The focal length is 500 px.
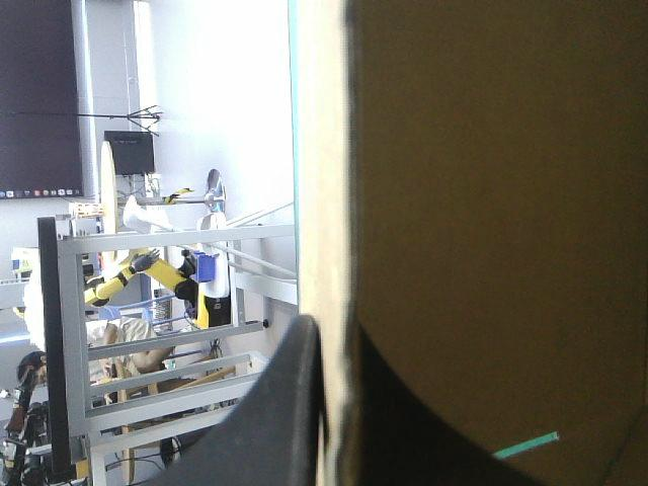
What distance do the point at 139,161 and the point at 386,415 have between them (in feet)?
13.983

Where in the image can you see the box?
(486,201)

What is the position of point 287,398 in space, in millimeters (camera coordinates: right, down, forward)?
(-5, 29, 80)

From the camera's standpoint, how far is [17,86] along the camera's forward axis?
12.434ft

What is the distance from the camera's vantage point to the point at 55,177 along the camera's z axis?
3882mm

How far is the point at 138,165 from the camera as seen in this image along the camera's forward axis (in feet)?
13.254

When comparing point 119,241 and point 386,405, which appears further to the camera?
point 119,241

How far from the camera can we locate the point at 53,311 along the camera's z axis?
986mm

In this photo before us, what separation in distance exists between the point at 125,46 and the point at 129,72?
21.5cm

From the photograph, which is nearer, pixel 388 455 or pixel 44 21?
pixel 388 455

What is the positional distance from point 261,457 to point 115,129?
174.01 inches

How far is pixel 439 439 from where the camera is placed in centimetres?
6.7

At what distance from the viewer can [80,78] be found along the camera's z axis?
3.999 meters

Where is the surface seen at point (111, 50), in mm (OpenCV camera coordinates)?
(-1688, -1365, 4100)

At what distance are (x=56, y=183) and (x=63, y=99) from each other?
660 millimetres

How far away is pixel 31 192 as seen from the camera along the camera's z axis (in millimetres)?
3794

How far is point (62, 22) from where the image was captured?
3.956 meters

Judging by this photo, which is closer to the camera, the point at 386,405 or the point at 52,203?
the point at 386,405
